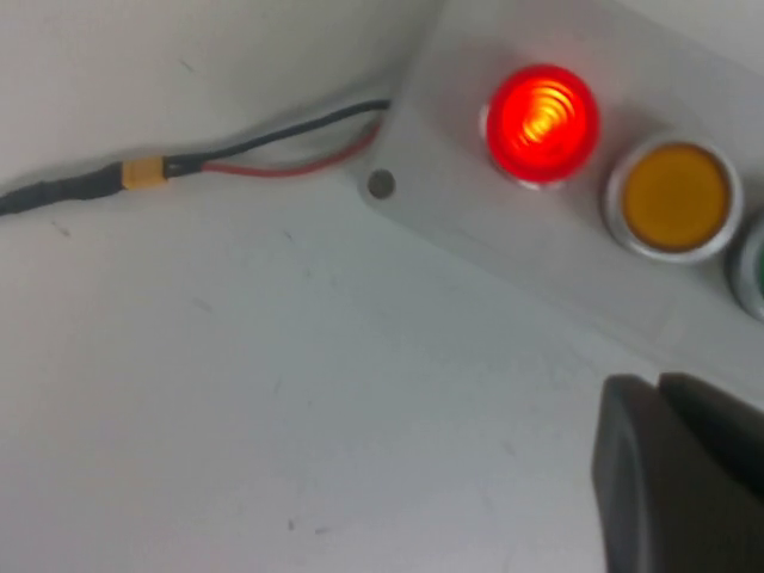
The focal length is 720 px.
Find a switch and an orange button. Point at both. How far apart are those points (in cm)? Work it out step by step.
Switch: pixel (544, 123), depth ≈ 17.9 cm
Orange button: pixel (676, 197), depth ≈ 18.4 cm
Difference in the image plane ≈ 3.8 cm
Depth difference = 18.4 − 17.9 = 0.5 cm
Distance = √(difference in the image plane² + depth difference²) = √(3.8² + 0.5²) = 3.8 cm
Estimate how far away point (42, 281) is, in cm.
28.7
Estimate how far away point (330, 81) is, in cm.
26.2
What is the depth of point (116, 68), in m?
0.274
